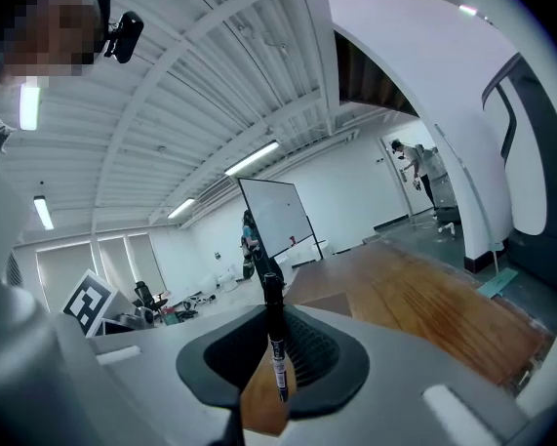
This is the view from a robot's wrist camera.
### quick check: the slim black pen or the spot at pixel x=240, y=131 closer to cam? Answer "none" if you can't see it.
The slim black pen is closer to the camera.

